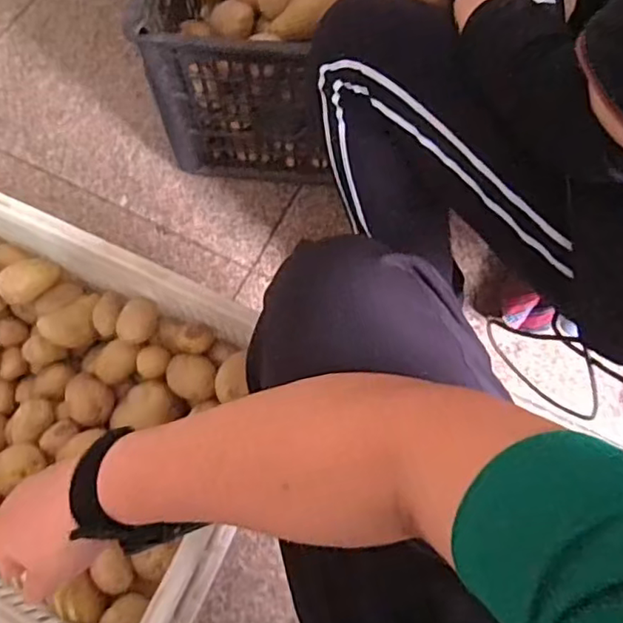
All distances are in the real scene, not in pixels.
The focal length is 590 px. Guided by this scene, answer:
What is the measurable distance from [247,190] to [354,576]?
2.029 ft

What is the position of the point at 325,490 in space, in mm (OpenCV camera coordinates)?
(7, 87, 306)

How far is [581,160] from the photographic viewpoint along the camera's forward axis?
1.455ft

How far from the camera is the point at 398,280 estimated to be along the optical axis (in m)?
0.38

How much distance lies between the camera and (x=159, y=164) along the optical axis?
3.013 feet

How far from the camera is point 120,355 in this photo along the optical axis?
2.102 feet

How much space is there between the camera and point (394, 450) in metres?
0.29

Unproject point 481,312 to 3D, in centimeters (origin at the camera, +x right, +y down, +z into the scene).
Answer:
(24.3, -0.2, 85.2)

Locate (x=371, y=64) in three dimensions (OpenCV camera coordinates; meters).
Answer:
(0.054, -0.226, 0.518)

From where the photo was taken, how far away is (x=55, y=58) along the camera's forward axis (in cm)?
98.3

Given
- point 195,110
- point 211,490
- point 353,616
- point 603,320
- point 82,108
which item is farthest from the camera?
point 82,108

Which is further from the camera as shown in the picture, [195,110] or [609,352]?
[195,110]

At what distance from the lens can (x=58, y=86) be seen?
96.5 cm

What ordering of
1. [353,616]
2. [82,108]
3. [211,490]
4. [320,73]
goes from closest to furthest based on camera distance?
[211,490] → [353,616] → [320,73] → [82,108]

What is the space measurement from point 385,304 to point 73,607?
0.39 metres

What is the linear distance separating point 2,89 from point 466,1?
0.81 m

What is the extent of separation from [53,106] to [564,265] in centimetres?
84.8

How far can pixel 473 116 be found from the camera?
0.49m

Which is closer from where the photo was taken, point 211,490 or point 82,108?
point 211,490

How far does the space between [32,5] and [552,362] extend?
1.06 m

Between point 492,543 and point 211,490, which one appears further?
point 211,490

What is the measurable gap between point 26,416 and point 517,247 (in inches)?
20.85

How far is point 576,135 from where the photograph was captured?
438 mm
